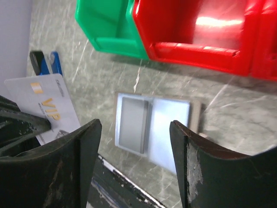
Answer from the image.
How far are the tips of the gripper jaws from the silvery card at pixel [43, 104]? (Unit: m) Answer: 0.096 m.
